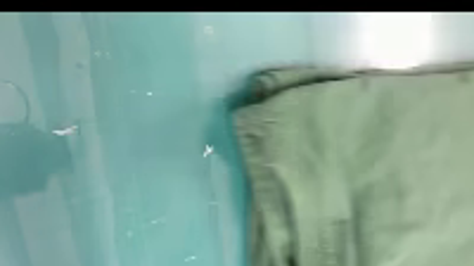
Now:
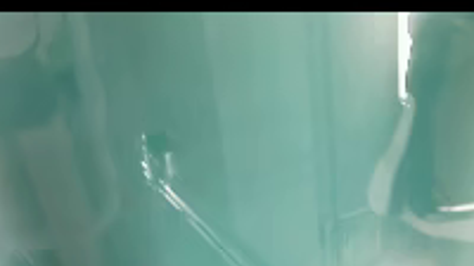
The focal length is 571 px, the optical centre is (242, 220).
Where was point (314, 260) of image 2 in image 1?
out of view
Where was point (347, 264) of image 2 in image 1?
out of view
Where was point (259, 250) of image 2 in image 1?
out of view
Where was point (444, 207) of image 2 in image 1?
out of view
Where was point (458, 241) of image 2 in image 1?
out of view
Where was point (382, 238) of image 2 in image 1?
out of view
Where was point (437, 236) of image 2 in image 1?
out of view
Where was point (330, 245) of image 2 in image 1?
out of view
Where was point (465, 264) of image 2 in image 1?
out of view
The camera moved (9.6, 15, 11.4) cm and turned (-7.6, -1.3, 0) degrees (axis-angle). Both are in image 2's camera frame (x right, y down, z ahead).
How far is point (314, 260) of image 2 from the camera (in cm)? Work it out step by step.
Match in image 1: out of view, so can't triangulate
Depth ~ 39.2 cm
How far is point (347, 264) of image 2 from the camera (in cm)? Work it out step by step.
Match in image 1: out of view, so can't triangulate
Depth ~ 40.7 cm
